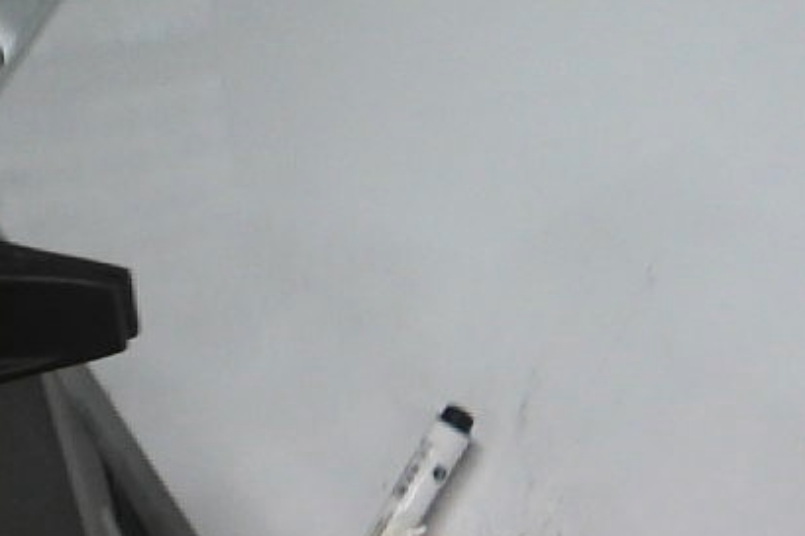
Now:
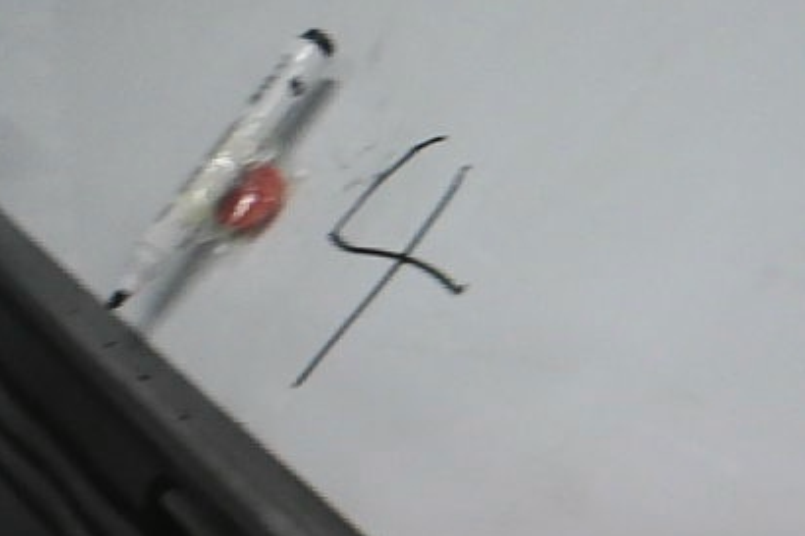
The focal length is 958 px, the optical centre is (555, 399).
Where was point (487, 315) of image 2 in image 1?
out of view
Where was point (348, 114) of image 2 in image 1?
[497, 490]
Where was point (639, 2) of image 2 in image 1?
[798, 428]
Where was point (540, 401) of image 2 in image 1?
out of view
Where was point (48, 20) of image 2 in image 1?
[213, 288]
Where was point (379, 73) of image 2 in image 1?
[528, 446]
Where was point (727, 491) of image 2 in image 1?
out of view
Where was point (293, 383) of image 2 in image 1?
out of view
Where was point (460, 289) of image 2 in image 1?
out of view
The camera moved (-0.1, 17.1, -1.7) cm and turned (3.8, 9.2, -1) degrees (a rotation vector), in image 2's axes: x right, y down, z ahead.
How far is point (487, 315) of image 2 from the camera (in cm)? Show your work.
Same point in image 1: out of view, so can't triangulate
Estimated depth: about 30.9 cm
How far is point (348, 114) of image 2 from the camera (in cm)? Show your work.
Same point in image 1: (497, 490)
Lens distortion: small
Corrected for the turn = (497, 490) rotated by (-3.8, -9.2, 1) degrees = (336, 555)
Disparity in y = 555 - 114 = 441 px
Pixels from centre = 555 - 399 = 156 px
Depth = (focal length * move down - pixels from centre * move ahead) / disparity = (958 * 17.1 - 156 * (-1.7)) / 441 = (16381.8 - (-265.2)) / 441 = 16647 / 441 = 37.7 cm
